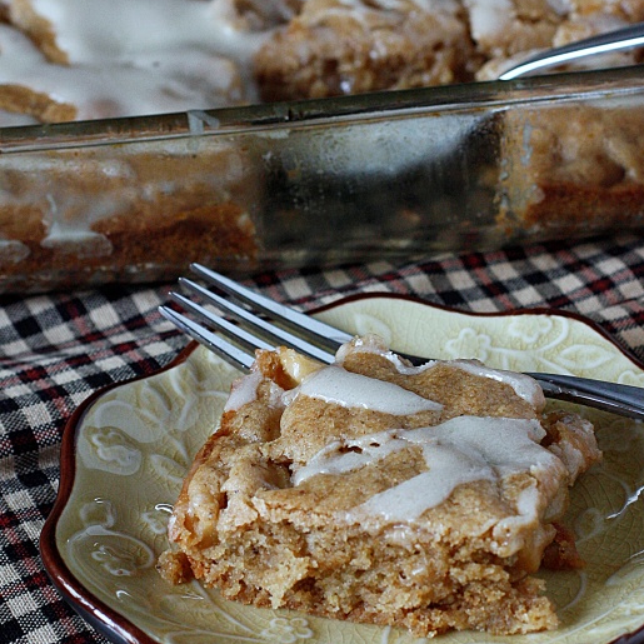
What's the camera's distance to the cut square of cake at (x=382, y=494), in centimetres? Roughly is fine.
around 34 centimetres
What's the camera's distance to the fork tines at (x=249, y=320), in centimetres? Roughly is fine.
around 41 centimetres
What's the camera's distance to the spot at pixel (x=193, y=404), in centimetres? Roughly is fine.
around 39 centimetres
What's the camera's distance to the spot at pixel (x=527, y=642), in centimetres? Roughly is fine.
around 33 centimetres
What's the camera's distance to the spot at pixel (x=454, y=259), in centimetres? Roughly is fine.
around 47 centimetres
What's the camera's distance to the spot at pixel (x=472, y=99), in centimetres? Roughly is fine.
around 44 centimetres
